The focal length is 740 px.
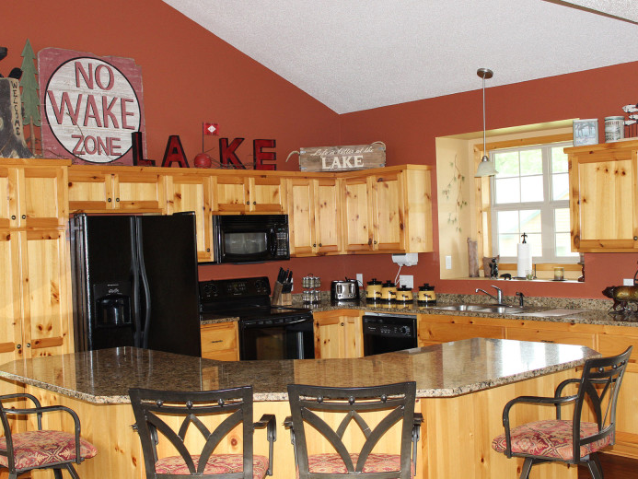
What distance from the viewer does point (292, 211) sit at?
252 inches

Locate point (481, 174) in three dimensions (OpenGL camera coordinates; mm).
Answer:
(1207, 481, -5513)

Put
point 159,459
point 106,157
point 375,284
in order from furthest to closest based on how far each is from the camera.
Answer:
point 375,284 → point 106,157 → point 159,459

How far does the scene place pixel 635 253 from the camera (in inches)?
210

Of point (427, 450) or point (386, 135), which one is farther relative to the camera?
point (386, 135)

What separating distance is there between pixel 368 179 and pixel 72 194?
102 inches

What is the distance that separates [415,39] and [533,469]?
3.42m

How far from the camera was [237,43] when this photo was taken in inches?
257

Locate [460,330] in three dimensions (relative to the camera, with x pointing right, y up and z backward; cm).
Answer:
(107, -69, -564)

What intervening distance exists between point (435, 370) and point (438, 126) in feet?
12.1

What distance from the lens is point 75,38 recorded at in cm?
560

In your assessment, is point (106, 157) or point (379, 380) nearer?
point (379, 380)

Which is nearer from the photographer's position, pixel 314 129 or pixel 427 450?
pixel 427 450

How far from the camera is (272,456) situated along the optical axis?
287 cm

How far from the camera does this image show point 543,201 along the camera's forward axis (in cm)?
630

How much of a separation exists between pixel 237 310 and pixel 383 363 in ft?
9.82

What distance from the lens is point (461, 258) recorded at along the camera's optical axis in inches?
261

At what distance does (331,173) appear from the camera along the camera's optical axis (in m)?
6.70

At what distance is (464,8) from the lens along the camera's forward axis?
5.20 metres

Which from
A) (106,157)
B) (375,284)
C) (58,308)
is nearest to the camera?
(58,308)

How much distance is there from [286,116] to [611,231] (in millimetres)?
3109

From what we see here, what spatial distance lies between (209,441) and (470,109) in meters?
4.46

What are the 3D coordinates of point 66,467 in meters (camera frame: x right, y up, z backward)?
(-1.08, -0.98, -3.14)
